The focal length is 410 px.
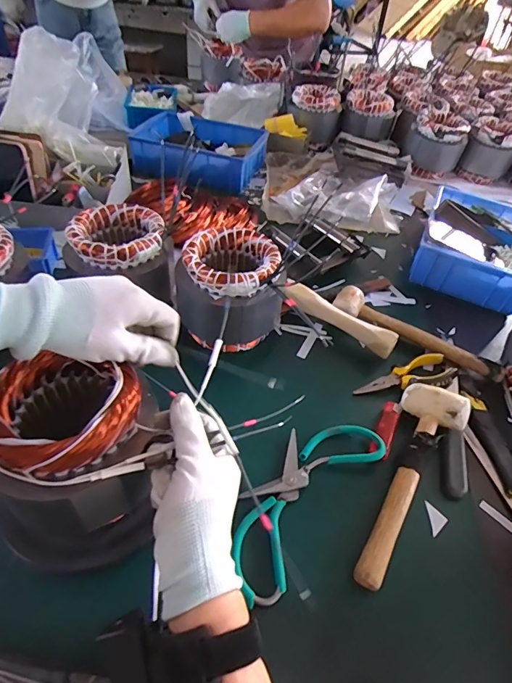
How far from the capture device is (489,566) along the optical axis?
1.346 feet

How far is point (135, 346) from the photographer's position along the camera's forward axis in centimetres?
35.6

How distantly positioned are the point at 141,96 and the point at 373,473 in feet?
3.930

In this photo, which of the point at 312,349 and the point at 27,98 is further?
the point at 27,98

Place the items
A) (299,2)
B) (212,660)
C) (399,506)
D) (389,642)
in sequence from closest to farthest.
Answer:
(212,660) < (389,642) < (399,506) < (299,2)

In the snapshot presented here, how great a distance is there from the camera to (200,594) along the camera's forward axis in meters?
0.270

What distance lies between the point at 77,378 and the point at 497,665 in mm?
459

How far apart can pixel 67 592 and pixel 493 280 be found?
0.743m

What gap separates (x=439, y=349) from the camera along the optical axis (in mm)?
616

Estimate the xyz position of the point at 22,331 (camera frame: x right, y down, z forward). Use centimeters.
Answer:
(-17.8, -0.7, 30.9)

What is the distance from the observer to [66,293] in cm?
33.0

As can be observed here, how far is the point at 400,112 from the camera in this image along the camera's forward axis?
3.715ft

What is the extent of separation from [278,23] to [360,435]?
141.3cm

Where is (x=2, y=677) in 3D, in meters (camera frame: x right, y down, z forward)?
(-0.305, 0.405, 0.489)

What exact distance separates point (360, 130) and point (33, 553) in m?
1.189

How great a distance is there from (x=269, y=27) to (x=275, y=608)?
160.3cm

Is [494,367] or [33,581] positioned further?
[494,367]

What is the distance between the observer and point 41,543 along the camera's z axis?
38.3cm

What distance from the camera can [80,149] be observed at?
74.9 cm

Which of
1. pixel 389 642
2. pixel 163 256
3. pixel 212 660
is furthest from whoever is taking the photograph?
pixel 163 256

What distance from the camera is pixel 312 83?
116.8cm

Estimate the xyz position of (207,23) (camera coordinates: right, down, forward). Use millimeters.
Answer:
(-169, -1099, 1402)
